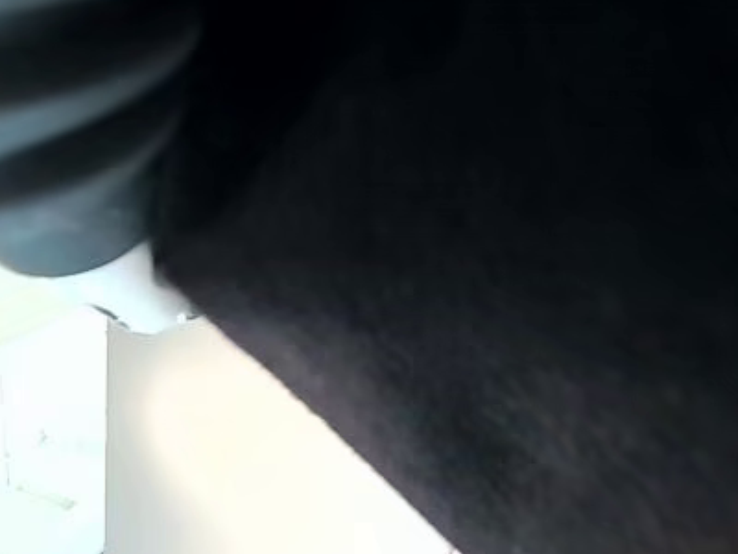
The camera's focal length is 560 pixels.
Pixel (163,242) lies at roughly 82 mm from the camera.
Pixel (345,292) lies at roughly 76 mm from the camera.
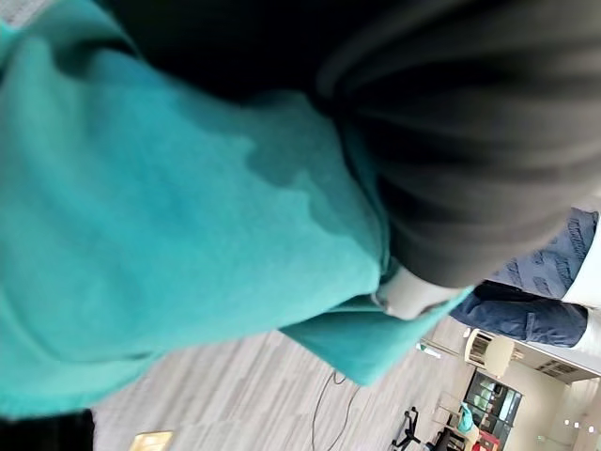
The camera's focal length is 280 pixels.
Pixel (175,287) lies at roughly 68 mm from the camera.
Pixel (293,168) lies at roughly 74 mm from the camera.
